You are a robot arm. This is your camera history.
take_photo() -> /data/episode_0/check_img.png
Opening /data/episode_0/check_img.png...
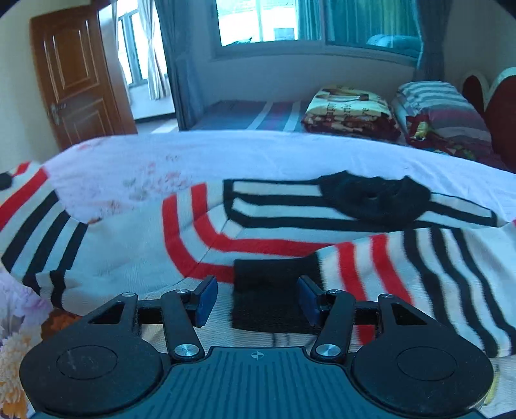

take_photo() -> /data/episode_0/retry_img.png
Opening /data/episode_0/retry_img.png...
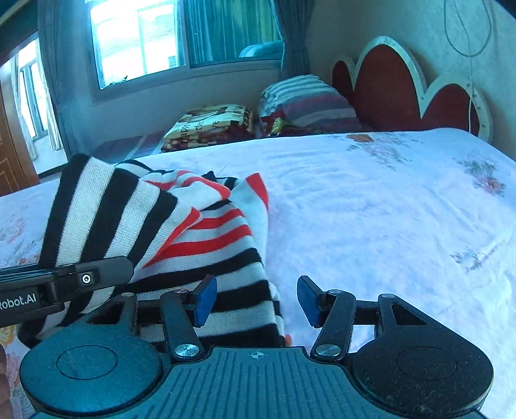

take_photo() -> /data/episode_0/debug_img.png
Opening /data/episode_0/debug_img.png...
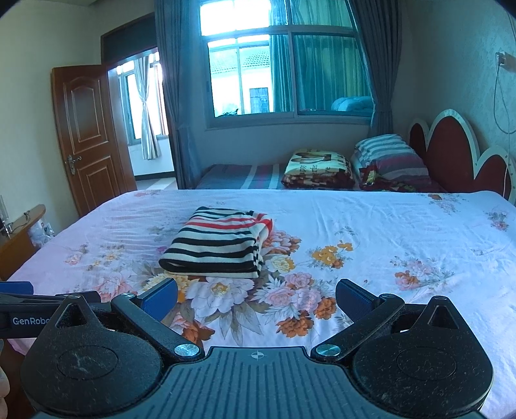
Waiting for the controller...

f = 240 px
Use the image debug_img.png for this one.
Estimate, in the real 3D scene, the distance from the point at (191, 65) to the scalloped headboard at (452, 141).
Roughly 230.4cm
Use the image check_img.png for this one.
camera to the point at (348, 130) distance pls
Roughly 106.2cm
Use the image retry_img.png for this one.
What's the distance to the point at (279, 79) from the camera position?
Roughly 163.4cm
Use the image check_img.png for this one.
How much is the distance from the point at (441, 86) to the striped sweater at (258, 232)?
Roughly 159.2cm
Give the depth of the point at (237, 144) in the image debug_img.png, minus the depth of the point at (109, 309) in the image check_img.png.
213.3cm
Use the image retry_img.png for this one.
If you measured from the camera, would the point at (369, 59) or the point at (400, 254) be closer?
The point at (400, 254)
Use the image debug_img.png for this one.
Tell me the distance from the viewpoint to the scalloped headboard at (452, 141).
Roughly 121.8cm
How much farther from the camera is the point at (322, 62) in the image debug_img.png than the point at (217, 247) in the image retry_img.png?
170.5cm
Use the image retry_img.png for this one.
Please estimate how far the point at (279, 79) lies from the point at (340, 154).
Roughly 156.8cm
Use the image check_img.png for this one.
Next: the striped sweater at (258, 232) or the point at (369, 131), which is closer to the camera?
The striped sweater at (258, 232)
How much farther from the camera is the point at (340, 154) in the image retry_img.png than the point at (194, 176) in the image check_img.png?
6.2cm
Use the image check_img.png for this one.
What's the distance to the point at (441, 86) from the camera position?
Roughly 97.1cm
